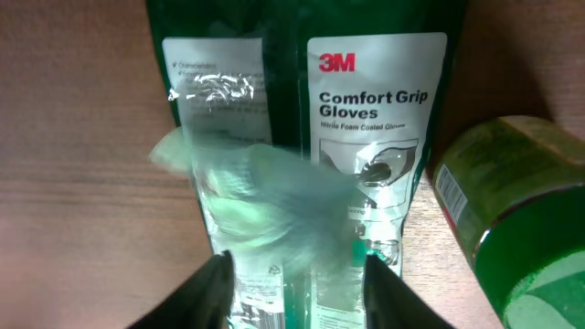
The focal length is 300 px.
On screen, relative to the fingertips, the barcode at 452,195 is higher.
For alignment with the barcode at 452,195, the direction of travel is right.
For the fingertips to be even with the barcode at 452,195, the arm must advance 1.8in.
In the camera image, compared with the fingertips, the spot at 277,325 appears lower.
